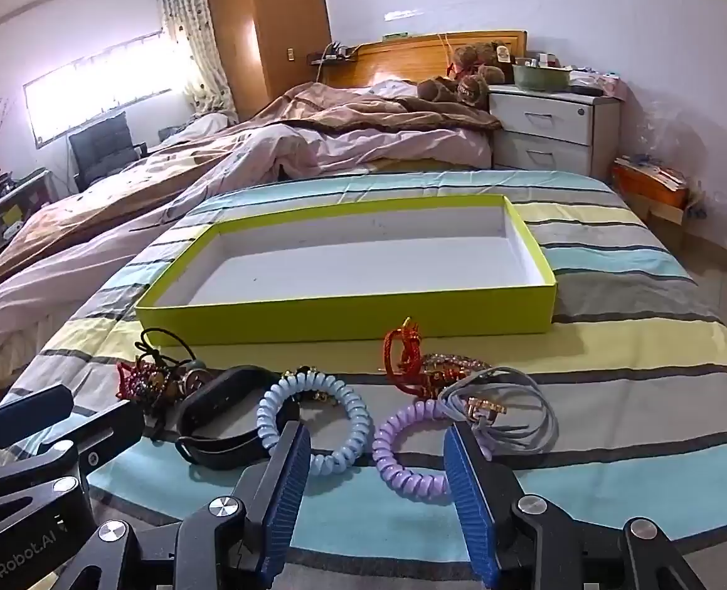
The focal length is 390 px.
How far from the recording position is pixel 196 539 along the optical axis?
61 mm

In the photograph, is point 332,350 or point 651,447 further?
point 332,350

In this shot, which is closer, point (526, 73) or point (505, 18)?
point (526, 73)

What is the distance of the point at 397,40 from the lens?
1.829m

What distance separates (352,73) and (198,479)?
2513 mm

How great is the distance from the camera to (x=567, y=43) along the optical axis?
1.243 meters

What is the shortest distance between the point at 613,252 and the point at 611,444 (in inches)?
7.82

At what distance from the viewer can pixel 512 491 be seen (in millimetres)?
77

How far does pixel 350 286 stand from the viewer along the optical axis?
0.282m

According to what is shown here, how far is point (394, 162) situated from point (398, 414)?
1.037 metres

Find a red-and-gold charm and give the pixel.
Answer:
[409, 360]

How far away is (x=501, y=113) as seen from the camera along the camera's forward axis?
1209 millimetres

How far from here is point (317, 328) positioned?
23.2 centimetres

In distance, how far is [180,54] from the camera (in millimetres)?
2312

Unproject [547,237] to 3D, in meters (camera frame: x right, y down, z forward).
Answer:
(0.161, -0.054, 0.313)

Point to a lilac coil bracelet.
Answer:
[409, 454]

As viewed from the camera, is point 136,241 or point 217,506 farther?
point 136,241

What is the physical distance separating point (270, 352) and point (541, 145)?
127.1 cm

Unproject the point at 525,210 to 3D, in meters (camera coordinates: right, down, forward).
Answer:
(0.164, -0.089, 0.366)
